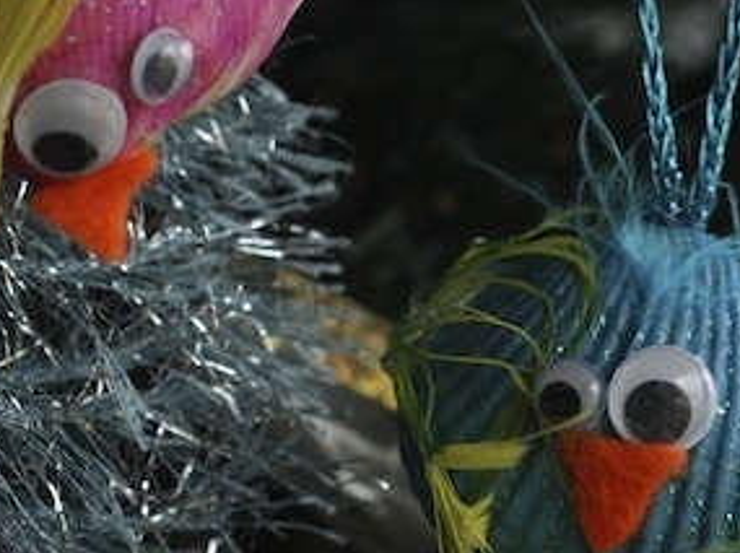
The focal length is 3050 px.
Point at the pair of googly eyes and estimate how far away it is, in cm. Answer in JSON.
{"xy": [634, 395], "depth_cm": 27.9}
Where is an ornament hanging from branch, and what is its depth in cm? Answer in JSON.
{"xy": [660, 408], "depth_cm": 27.9}
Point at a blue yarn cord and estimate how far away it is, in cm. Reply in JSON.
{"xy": [650, 40], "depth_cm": 29.8}
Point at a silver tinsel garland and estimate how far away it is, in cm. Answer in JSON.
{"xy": [19, 398], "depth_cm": 29.8}
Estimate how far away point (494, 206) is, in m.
0.39
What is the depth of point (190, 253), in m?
0.32
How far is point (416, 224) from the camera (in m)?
0.40
